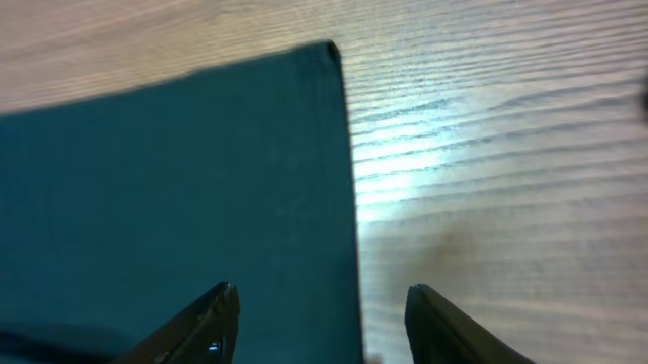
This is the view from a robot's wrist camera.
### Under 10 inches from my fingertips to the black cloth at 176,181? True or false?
true

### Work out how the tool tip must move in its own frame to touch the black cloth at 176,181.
4.4 inches left, 1.3 inches down, 6.1 inches forward

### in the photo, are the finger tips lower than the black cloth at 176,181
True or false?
true

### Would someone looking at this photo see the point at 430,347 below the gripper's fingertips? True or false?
true

